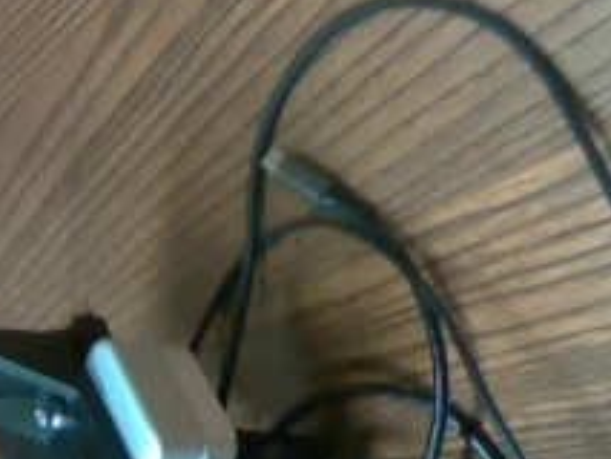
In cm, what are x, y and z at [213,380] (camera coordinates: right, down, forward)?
(-3.4, 6.1, 38.7)

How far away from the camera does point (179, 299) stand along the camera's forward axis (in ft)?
1.27

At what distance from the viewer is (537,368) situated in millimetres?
277

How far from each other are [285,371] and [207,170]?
0.08 m

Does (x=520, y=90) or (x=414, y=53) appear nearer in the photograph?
(x=520, y=90)

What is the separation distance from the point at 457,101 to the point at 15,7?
21.3 cm

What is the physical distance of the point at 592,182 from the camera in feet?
0.82

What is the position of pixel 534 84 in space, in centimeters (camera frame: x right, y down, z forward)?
(6.4, -4.1, 25.6)

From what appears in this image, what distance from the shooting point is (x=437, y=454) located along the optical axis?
30.2cm

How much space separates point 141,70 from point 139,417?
0.17 metres

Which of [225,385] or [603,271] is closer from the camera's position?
[603,271]

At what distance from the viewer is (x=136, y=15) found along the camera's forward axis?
1.189 ft

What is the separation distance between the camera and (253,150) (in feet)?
1.10

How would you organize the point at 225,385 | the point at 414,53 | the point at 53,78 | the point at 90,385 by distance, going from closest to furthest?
the point at 90,385 < the point at 414,53 < the point at 225,385 < the point at 53,78

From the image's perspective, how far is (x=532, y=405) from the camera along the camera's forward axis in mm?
282

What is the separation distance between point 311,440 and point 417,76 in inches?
5.57

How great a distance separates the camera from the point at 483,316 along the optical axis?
287 millimetres

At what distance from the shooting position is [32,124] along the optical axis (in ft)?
1.39

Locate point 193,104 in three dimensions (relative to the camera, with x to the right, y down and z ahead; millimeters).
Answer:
(-37, -44, 354)

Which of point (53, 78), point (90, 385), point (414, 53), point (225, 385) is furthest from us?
point (53, 78)

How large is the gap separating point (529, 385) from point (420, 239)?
5.8cm

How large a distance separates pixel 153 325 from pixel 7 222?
97 mm
